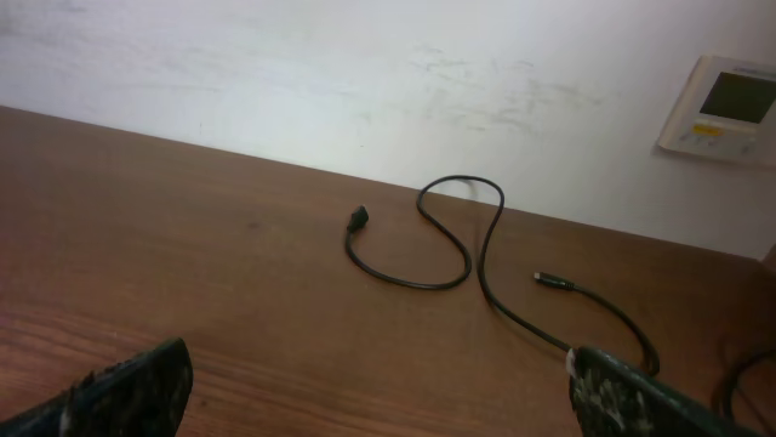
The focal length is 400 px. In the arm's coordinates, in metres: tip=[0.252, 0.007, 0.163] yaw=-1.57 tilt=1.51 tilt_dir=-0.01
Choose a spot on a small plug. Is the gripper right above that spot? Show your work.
Small plug: pixel (359, 217)
Spot straight below the gripper: below the image
Error right in the image: about -0.010 m
Error up in the image: about 0.372 m
Image right, in the arm's axes = (cos(yaw), sin(yaw)) = (cos(-1.57), sin(-1.57)) = (0.001, -1.000)
Image up, in the arm's axes = (-sin(yaw), cos(yaw)) = (1.000, 0.001)
Move = error right * image right + error up * image up = -0.010 * (0.001, -1.000) + 0.372 * (1.000, 0.001) = (0.372, 0.010) m
New position = tip + move = (0.252, 0.007) + (0.372, 0.010) = (0.624, 0.017) m
Distance to move = sqrt(0.372^2 + 0.010^2) = 0.372 m
Lined up (within 0.02 m)? 0.372 >= 0.02, so no
